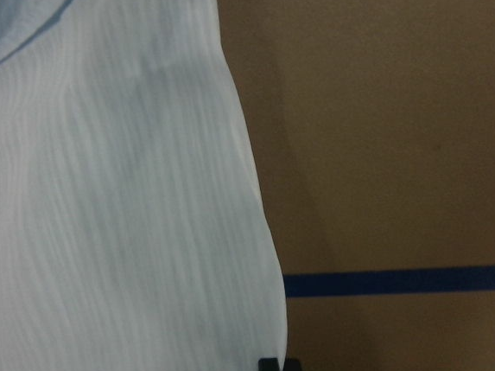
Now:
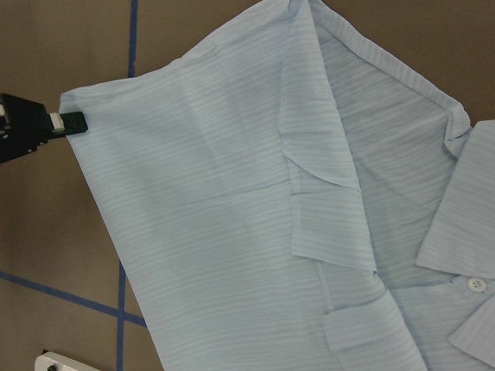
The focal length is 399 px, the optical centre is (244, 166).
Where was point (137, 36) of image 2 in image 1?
out of view
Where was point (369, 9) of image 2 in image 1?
out of view
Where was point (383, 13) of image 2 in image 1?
out of view
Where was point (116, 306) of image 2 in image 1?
out of view
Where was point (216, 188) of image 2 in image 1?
out of view
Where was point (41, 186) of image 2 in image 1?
out of view
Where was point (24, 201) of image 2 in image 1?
out of view
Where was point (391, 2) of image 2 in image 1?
out of view
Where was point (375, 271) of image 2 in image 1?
out of view
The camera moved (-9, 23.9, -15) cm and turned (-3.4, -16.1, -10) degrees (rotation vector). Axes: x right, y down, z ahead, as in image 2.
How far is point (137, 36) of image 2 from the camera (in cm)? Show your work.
Match in image 1: out of view, so can't triangulate
Estimated depth ≈ 43.4 cm
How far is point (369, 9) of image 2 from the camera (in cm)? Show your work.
Match in image 1: out of view, so can't triangulate
Estimated depth ≈ 33.3 cm
